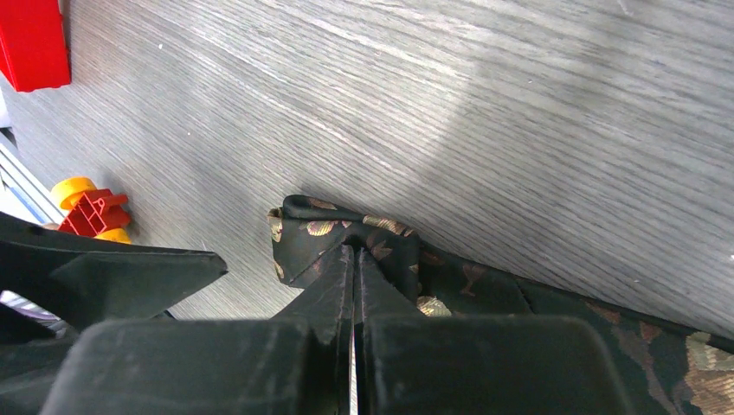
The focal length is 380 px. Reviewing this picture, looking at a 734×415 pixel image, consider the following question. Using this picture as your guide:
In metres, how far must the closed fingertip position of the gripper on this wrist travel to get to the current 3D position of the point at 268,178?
0.061

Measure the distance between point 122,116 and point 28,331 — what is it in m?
0.137

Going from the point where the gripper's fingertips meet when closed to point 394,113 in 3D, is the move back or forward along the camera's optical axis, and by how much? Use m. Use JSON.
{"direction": "back", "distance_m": 0.020}

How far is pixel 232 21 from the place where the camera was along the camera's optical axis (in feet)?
0.515

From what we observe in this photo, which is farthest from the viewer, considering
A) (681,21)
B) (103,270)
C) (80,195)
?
(80,195)

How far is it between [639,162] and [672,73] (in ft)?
0.070

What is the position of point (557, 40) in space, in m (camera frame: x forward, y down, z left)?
(0.095, -0.044, -0.050)

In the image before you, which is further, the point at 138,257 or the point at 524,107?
the point at 138,257

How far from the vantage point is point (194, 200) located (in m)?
0.226

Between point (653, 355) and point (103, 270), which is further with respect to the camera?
point (103, 270)

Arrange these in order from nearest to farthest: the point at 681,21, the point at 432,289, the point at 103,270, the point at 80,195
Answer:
the point at 681,21 < the point at 432,289 < the point at 103,270 < the point at 80,195

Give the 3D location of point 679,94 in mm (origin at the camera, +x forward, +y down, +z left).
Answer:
(85, -27, -73)

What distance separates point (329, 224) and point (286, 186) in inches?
1.60

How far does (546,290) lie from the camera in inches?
4.46

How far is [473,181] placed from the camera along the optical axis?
0.121 meters

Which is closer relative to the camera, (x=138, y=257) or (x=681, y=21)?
(x=681, y=21)

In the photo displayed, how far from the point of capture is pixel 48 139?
1.099 feet

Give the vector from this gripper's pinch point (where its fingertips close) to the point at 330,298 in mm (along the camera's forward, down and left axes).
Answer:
(-58, 3, 5)

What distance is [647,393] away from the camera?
9.8cm

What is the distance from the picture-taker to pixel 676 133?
0.288 feet

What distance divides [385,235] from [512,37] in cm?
7.2

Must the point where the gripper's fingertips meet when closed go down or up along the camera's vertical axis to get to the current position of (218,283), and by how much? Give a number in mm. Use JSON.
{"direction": "down", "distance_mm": 28}

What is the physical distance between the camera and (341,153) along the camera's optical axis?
0.487 ft

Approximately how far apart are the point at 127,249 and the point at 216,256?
0.040 meters

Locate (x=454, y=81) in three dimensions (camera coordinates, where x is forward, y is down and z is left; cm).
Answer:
(11.3, -4.0, -2.8)

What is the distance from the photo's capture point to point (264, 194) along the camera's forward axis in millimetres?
185
